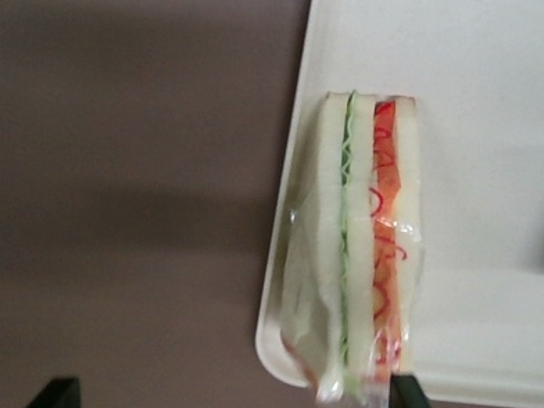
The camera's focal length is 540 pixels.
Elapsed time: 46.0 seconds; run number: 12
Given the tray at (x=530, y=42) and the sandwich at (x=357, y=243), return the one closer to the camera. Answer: sandwich
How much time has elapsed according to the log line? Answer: The elapsed time is 46.0 seconds.
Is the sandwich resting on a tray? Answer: Yes, it is.
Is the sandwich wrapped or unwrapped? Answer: The sandwich is wrapped in clear plastic.
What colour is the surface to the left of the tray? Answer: The surface is a greyish brown.
